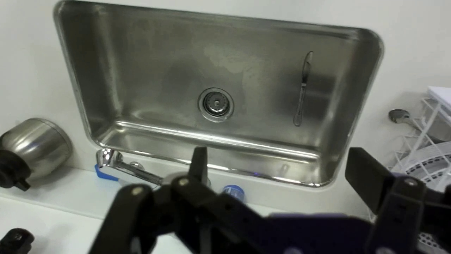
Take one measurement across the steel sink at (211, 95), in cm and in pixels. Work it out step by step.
True span ≈ 73.1 cm
Edges: (71, 81), (362, 110)
Span in pixels = √((362 - 71)² + (110 - 81)²) = 292 px
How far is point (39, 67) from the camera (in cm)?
68.3
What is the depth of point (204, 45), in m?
0.699
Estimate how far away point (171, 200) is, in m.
0.111
